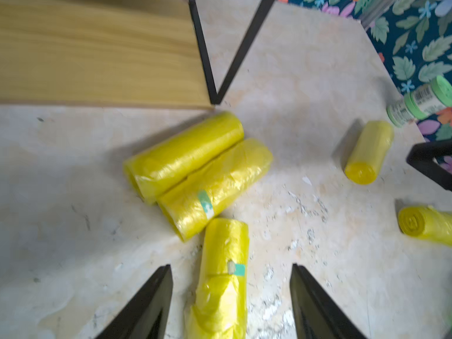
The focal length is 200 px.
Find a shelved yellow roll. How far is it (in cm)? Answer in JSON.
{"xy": [425, 223], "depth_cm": 34.2}
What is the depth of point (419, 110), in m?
0.456
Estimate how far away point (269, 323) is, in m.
0.233
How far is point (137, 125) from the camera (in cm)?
25.2
